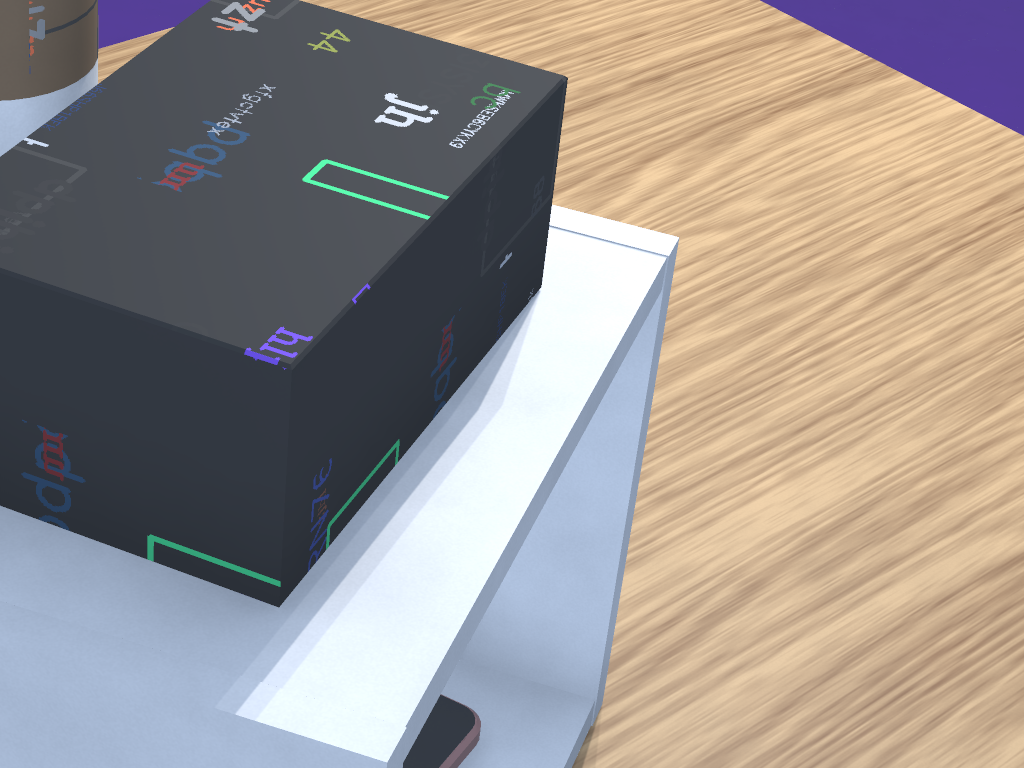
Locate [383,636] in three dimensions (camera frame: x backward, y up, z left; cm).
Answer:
(-51.8, -5.7, 2.9)

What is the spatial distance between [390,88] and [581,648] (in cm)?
23.9

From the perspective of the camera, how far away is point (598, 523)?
0.726m

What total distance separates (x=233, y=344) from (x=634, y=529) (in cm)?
39.4

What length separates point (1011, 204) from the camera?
1098 millimetres

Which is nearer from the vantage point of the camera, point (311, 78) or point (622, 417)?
point (311, 78)

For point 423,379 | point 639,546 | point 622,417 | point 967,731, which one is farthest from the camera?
point 639,546

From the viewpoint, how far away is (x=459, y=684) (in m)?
0.765

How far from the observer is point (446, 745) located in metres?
0.729

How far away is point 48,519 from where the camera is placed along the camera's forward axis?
1.762 feet

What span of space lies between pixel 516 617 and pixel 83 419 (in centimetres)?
27.0

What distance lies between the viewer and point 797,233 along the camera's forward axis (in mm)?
1055

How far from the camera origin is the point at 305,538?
524 millimetres

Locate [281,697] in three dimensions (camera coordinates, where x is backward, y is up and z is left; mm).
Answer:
(-498, -68, 50)

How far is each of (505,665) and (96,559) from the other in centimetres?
26.4

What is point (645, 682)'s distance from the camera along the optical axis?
79.3 centimetres

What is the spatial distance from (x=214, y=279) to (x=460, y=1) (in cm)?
73.6

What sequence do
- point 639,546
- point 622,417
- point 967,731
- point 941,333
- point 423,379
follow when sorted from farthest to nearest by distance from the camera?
point 941,333 → point 639,546 → point 967,731 → point 622,417 → point 423,379

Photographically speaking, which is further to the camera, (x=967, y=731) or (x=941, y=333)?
(x=941, y=333)

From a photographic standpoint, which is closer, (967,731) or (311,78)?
(311,78)

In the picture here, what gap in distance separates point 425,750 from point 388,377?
0.217 metres

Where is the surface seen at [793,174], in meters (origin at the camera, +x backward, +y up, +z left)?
(-1.101, 0.101, -0.136)

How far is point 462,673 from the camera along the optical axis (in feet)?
2.526
